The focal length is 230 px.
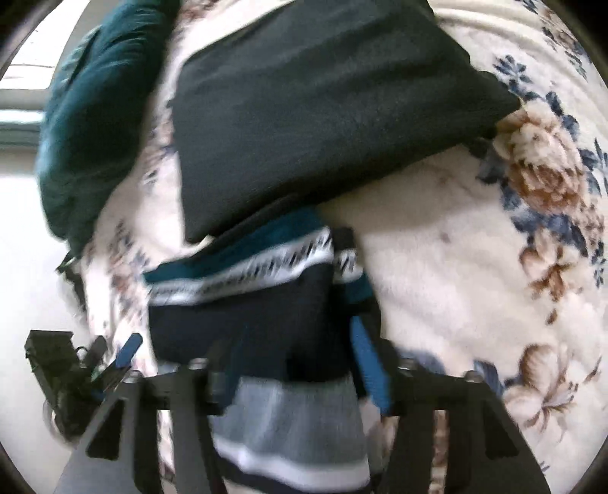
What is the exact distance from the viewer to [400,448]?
1.68 inches

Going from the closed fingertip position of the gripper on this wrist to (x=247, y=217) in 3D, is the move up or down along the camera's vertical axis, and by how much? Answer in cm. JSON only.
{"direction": "up", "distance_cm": 6.9}

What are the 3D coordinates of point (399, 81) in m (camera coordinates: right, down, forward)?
(0.062, -0.115, 0.109)

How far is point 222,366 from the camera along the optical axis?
0.242 feet

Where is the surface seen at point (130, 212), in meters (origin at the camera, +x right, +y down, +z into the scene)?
(-0.316, -0.086, 0.336)

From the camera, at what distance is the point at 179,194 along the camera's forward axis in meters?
0.21

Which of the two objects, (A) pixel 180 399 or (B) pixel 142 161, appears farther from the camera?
(B) pixel 142 161

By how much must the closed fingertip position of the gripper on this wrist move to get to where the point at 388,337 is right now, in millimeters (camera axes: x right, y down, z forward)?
(67, 26, 43)

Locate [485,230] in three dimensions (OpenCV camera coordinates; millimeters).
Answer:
(136, -22, 136)

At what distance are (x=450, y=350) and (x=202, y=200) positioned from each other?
0.803ft

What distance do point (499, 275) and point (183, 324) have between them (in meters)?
0.28

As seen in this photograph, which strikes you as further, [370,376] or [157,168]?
[157,168]

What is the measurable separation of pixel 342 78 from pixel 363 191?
0.297 feet

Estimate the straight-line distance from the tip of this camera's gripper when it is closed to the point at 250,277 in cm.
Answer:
6.9

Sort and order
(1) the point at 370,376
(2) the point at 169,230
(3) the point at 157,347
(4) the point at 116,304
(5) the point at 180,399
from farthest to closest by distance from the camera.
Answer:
(4) the point at 116,304
(2) the point at 169,230
(3) the point at 157,347
(1) the point at 370,376
(5) the point at 180,399

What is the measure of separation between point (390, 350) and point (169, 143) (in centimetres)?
37.0

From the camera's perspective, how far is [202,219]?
19.5cm

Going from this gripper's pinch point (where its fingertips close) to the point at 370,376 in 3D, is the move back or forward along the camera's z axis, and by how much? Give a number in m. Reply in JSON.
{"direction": "back", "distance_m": 0.050}

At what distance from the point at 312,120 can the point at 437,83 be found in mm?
91

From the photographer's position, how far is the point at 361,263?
18.0 cm

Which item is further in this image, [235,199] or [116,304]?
[116,304]

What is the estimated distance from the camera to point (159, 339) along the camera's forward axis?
0.21m

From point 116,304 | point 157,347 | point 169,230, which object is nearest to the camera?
point 157,347

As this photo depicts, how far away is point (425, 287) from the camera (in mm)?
159

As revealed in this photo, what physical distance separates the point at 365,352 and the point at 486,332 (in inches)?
5.05

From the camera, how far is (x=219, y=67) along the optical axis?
180mm

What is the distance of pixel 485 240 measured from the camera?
0.14 metres
